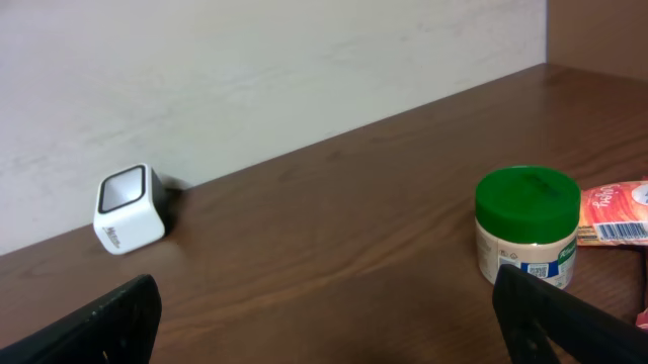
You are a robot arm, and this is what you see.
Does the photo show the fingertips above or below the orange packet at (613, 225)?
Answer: below
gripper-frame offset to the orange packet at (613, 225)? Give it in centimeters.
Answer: right 22 centimeters, then down 6 centimeters, then forward 14 centimeters
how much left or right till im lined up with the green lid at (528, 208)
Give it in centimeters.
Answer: right 14 centimeters
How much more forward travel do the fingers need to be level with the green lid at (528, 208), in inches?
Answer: roughly 5 inches
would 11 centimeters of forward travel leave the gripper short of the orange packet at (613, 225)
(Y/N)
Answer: Y
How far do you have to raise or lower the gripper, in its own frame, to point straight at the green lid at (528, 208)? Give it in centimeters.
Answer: down 4 centimeters
